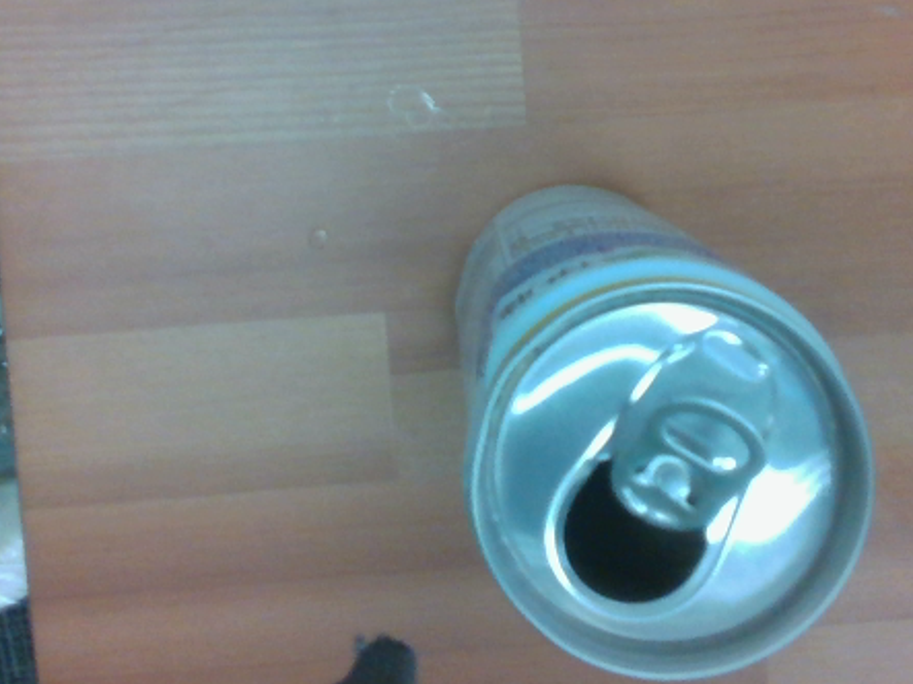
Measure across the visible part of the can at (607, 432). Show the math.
Real size: about 5.3 cm
Edge pixels: (468, 440), (864, 420)
Size in pixels = sqrt((864 - 468)^2 + (440 - 420)^2) = 397 px
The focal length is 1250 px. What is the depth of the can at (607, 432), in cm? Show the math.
Distance from the camera = focal length * real size / size in pixels = 1250 * 5.3 / 397 = 16.7 cm
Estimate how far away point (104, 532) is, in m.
0.313
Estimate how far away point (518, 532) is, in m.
0.167
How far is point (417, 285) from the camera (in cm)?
30.9
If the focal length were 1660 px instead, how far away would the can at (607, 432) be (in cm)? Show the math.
Distance from the camera = focal length * real size / size in pixels = 1660 * 5.3 / 397 = 22.2 cm
